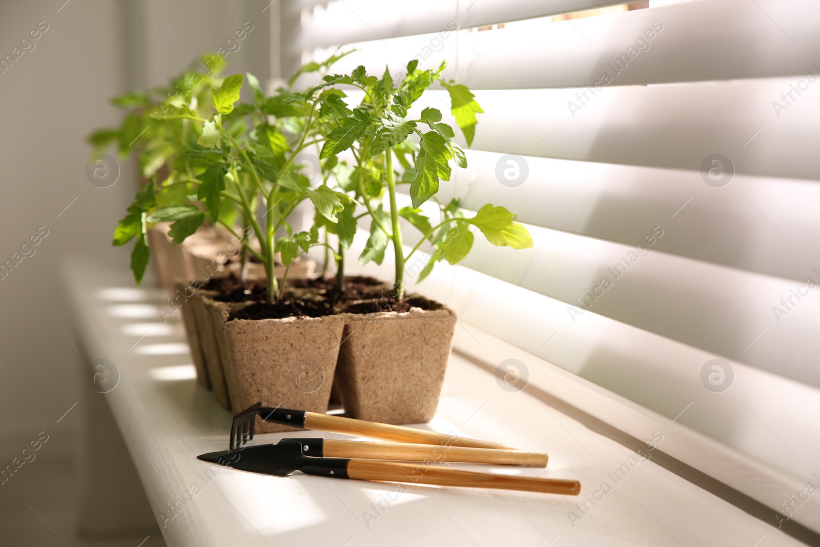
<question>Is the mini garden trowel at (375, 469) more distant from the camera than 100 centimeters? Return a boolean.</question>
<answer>false</answer>
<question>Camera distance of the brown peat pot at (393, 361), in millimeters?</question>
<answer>630</answer>
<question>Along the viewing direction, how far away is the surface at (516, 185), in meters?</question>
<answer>0.697</answer>
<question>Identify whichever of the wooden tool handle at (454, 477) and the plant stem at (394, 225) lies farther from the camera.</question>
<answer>plant stem</answer>
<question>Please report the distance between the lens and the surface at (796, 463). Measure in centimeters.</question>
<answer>51.1</answer>
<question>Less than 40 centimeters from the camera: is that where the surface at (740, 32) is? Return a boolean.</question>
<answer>false</answer>
